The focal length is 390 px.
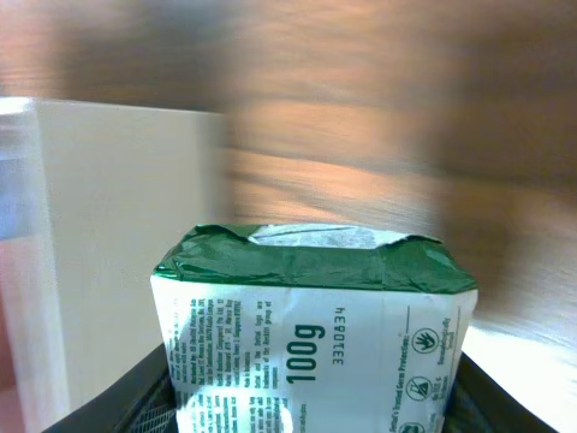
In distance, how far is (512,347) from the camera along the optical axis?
0.434ft

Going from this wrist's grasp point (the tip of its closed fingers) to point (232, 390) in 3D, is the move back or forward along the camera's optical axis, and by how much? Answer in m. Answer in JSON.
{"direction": "back", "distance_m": 0.027}

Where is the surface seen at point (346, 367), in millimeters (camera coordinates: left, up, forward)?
(-10, -25, 64)

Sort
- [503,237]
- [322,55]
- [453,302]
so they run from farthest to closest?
1. [322,55]
2. [503,237]
3. [453,302]

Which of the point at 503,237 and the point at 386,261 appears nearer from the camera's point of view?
the point at 386,261

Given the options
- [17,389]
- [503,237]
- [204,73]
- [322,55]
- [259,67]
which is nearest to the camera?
[503,237]

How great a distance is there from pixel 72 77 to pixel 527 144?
296 millimetres

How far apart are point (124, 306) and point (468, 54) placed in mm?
164

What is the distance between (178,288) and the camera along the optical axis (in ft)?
0.210

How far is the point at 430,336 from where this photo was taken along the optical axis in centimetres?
6.1

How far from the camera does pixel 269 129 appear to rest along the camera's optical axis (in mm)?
184

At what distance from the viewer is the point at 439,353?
0.062m

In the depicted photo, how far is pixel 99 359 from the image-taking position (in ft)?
0.525

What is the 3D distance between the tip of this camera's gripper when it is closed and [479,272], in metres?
0.077

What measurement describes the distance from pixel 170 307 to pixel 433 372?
0.045 meters

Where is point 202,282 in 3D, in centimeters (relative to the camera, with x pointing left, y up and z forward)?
(1.4, -1.0, 6.3)

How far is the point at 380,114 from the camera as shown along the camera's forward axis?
150mm

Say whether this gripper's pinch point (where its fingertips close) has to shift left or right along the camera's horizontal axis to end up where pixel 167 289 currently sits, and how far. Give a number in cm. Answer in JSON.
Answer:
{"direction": "left", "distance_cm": 2.4}

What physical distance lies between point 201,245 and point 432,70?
10.9cm

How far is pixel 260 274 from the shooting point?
64mm

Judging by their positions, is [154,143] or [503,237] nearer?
[503,237]

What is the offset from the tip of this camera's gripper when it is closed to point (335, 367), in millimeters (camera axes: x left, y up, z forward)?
(-3, 9, -31)

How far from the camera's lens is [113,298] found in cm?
16.3

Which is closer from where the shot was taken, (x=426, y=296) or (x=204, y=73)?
(x=426, y=296)

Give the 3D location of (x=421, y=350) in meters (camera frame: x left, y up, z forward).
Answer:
(-0.021, -0.022, 0.062)

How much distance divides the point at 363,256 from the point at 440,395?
0.088 ft

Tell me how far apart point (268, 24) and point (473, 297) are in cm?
15.7
